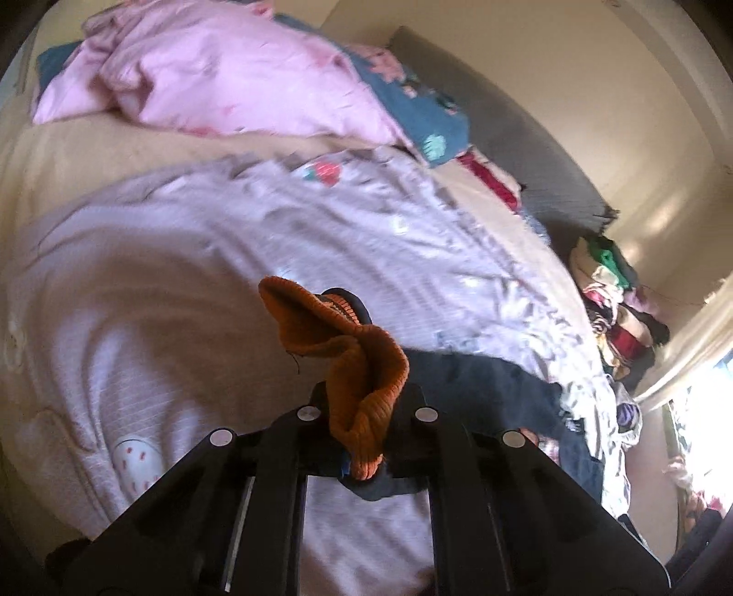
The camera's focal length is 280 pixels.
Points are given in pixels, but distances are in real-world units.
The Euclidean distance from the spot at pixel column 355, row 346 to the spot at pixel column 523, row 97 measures 230.9 centimetres.
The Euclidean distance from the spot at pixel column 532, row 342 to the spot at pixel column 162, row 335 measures 54.2 centimetres.
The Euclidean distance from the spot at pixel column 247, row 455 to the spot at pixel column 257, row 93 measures 45.1 centimetres.
